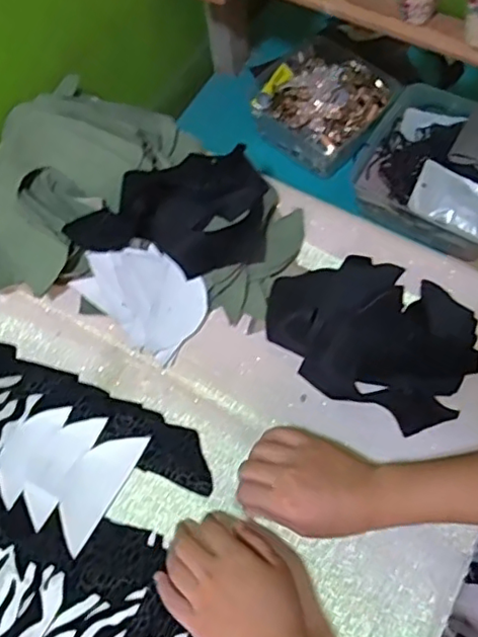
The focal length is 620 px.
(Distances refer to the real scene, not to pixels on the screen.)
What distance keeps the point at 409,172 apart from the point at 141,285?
36.7 cm

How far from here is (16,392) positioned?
0.603 m

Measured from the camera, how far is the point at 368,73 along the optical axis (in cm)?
82.4

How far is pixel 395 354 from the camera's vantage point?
58.4cm

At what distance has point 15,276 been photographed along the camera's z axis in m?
0.629

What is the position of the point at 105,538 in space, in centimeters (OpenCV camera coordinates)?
(-11.5, 19.1, 55.1)

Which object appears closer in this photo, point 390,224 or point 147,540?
point 147,540

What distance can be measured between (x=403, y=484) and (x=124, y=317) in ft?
1.032

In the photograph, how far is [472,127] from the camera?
2.410 ft

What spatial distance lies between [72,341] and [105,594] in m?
0.240

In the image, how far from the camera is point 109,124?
0.632m

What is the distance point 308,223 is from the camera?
25.28 inches

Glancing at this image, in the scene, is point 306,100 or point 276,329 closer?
point 276,329

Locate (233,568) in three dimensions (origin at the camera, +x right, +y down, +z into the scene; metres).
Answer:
(-0.003, 0.182, 0.458)

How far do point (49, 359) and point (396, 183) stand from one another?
1.506 ft

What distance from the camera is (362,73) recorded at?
2.708 ft

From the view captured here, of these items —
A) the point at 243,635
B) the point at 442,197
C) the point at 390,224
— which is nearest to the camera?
the point at 243,635

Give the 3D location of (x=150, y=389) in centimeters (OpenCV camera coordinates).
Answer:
(-8.5, 6.8, 60.5)

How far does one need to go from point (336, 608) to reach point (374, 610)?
3.1 centimetres

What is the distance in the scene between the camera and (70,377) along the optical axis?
2.017 ft

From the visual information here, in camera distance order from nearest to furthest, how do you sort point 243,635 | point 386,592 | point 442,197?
point 243,635 → point 386,592 → point 442,197

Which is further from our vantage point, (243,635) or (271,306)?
(271,306)

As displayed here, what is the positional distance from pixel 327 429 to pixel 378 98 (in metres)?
0.469
